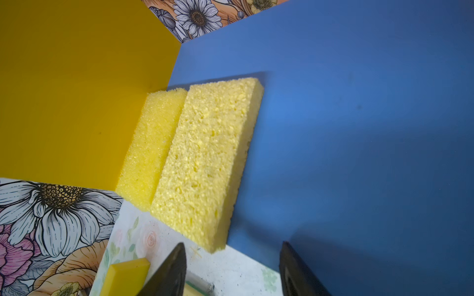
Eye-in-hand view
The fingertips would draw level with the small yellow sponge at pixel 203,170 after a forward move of 0.050 m.
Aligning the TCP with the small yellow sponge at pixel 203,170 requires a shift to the left.
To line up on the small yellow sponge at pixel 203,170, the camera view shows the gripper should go up.
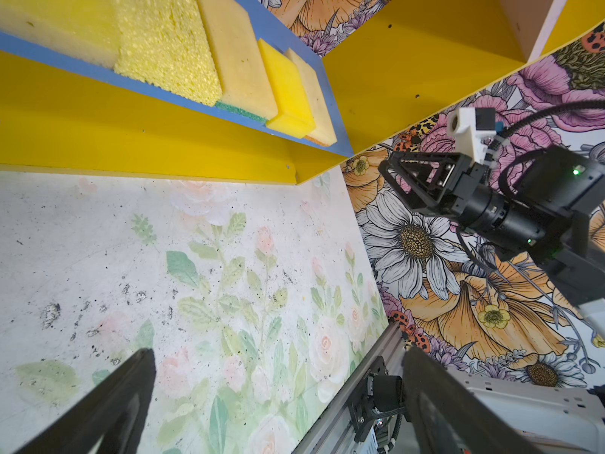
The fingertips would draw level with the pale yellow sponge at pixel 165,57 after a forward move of 0.140 m.
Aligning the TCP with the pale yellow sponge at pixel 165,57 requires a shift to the left.
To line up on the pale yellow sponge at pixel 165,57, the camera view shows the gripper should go up.
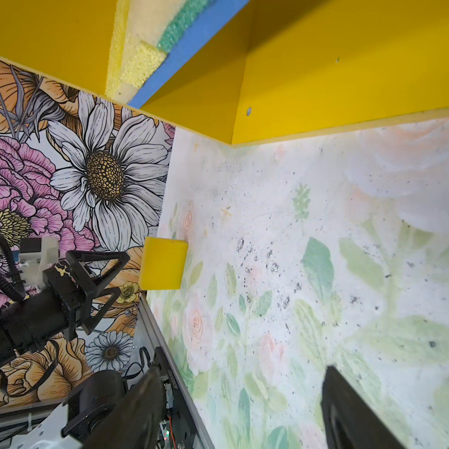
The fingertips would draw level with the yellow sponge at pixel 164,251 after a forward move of 0.319 m.
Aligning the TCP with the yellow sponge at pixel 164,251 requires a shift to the left.
